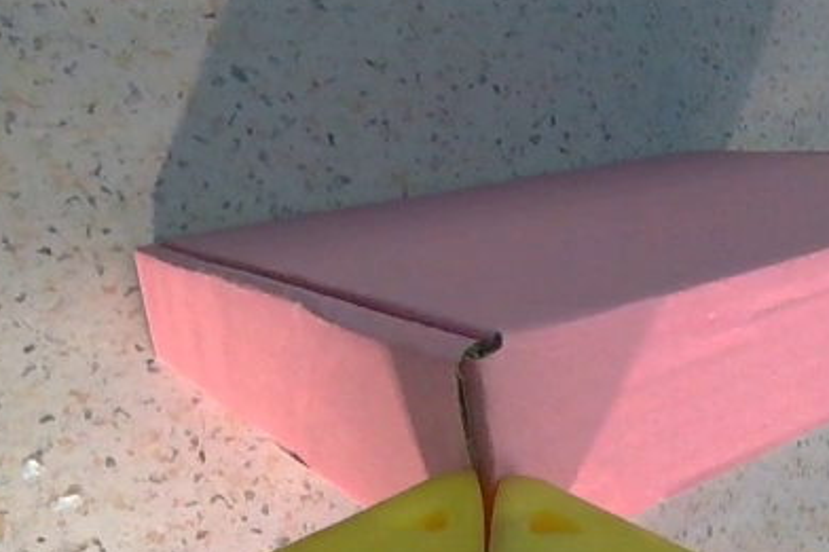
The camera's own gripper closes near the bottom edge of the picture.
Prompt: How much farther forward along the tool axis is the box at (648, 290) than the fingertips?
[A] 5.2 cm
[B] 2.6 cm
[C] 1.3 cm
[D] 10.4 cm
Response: [B] 2.6 cm

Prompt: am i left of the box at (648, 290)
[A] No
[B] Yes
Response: [B] Yes

